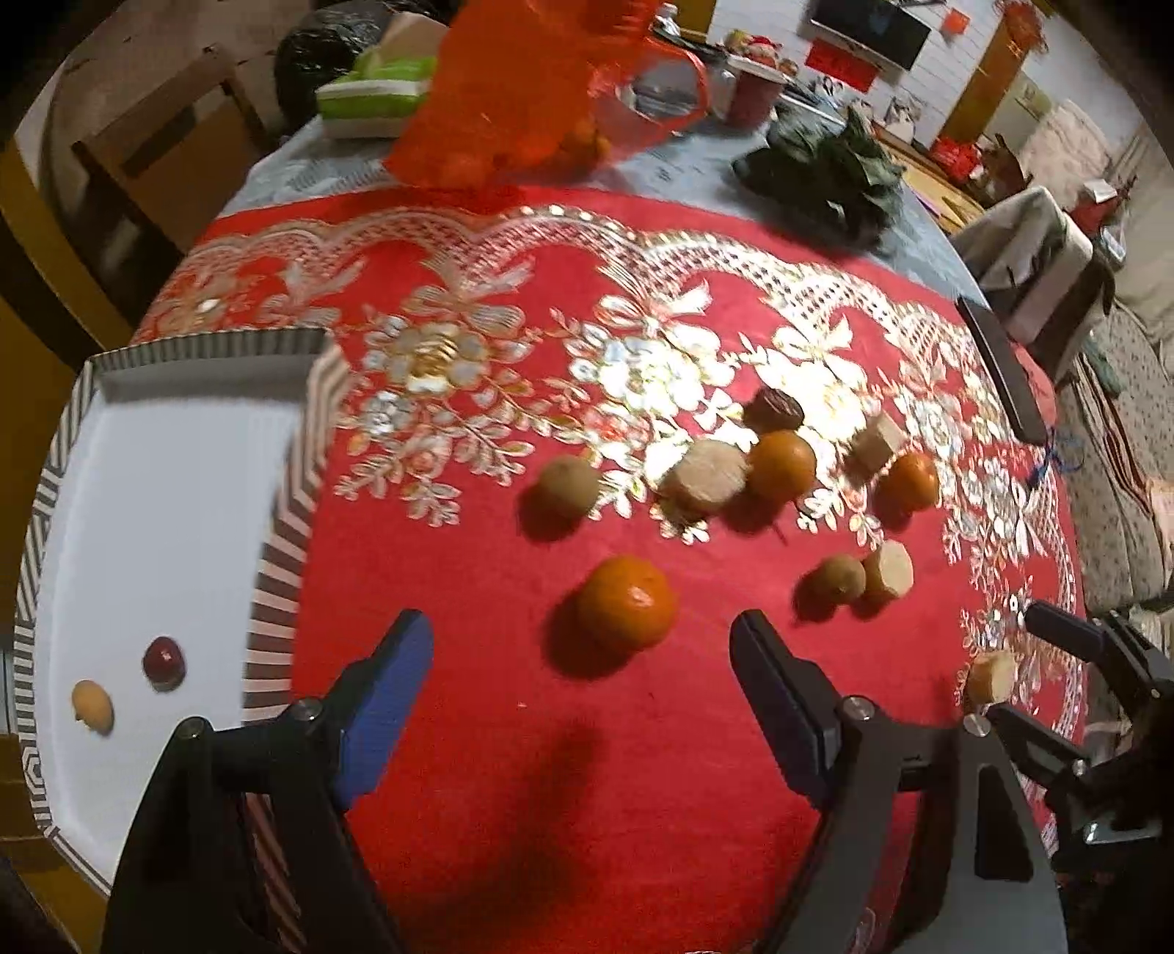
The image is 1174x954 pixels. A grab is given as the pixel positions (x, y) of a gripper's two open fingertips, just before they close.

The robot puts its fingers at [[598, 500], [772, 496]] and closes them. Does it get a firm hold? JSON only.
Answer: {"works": false, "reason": "finger_hits_object"}

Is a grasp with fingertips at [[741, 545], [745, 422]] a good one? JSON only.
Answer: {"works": true}

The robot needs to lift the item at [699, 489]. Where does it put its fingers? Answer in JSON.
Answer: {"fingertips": [[727, 429], [744, 532]]}

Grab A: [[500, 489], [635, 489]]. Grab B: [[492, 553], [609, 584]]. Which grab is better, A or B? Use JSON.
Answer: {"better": "A", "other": "misses"}

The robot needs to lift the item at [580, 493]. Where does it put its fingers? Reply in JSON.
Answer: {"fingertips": [[512, 481], [623, 507]]}

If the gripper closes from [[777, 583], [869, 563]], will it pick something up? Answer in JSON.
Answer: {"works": false, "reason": "blocked"}

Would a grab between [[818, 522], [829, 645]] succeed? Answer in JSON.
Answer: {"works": true}

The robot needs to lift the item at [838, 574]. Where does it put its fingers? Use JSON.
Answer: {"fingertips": [[816, 538], [840, 627]]}

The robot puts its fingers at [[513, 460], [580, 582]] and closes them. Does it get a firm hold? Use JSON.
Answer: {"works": false, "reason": "finger_hits_object"}

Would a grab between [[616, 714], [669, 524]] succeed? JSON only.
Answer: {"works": true}

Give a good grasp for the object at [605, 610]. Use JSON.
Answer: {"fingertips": [[586, 545], [657, 672]]}

